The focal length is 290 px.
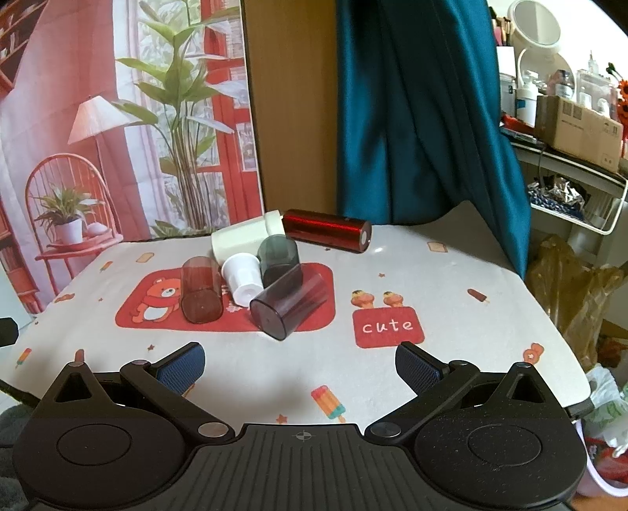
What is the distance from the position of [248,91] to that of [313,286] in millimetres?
599

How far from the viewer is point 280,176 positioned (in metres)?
0.748

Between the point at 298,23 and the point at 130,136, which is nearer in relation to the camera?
the point at 298,23

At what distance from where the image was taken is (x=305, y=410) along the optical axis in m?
0.282

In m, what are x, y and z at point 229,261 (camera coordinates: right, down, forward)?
(-0.115, -0.021, 0.444)

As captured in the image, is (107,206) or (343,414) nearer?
(343,414)

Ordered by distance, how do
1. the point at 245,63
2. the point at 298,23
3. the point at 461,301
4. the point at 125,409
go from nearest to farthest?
1. the point at 125,409
2. the point at 461,301
3. the point at 298,23
4. the point at 245,63

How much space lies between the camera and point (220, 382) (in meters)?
0.319

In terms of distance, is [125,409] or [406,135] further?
[406,135]

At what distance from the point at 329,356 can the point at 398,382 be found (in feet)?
0.296

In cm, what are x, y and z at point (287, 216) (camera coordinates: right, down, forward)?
(-3.5, -11.9, 59.3)

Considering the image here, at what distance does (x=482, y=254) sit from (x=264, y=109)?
24.33 inches

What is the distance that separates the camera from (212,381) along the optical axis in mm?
320

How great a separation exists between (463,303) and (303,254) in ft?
0.987

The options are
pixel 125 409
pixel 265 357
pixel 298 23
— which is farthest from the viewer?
pixel 298 23

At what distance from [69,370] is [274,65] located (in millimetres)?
735

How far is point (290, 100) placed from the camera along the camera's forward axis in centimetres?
59.9

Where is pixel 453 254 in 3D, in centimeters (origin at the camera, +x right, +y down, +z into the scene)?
(28.8, -3.9, 51.5)

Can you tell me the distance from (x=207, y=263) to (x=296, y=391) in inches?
9.59

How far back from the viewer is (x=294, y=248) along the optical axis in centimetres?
46.6

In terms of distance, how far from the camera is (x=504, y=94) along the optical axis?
54.2cm

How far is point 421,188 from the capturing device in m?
0.570

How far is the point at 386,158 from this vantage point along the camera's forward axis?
0.539m
